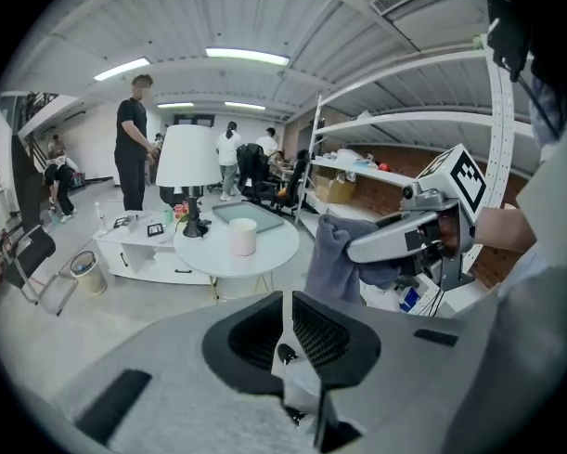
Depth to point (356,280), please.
around 14.6 cm
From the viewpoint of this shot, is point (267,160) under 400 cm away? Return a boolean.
true
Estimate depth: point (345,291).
around 14.6 cm
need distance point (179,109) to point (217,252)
around 611.8 cm
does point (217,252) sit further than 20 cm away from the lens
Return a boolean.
true
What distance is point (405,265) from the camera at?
around 14.7 cm
